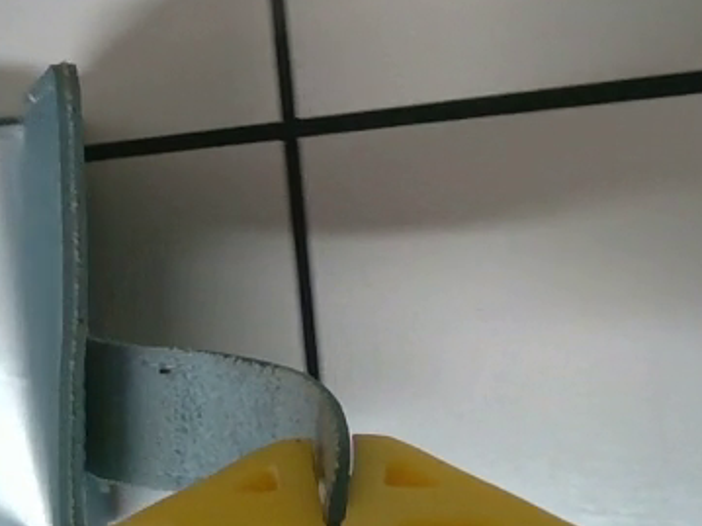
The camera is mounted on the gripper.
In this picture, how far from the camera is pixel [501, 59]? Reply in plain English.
Roughly 142 mm.
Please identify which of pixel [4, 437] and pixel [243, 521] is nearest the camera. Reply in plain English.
Should be pixel [243, 521].
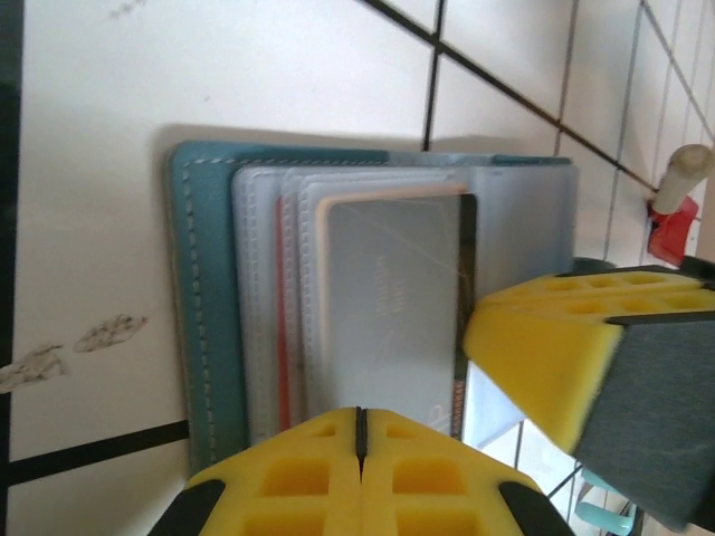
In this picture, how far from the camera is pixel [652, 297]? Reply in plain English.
Roughly 116 mm.
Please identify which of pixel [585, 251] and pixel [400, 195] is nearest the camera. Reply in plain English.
Should be pixel [400, 195].
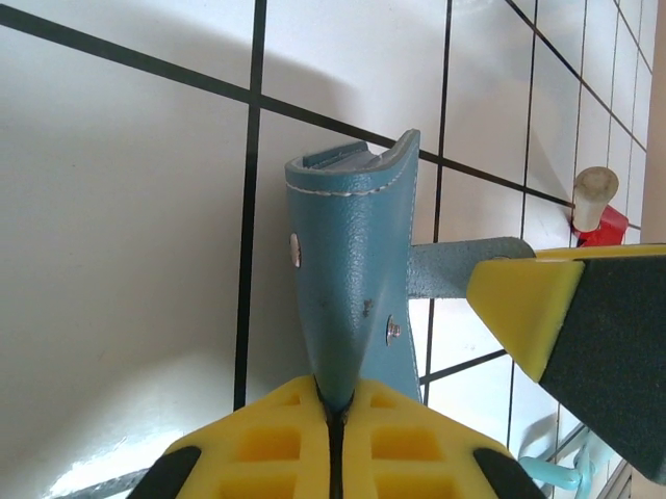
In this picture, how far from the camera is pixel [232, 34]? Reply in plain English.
Roughly 111 mm.
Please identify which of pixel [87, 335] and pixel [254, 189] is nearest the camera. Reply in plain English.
Should be pixel [87, 335].
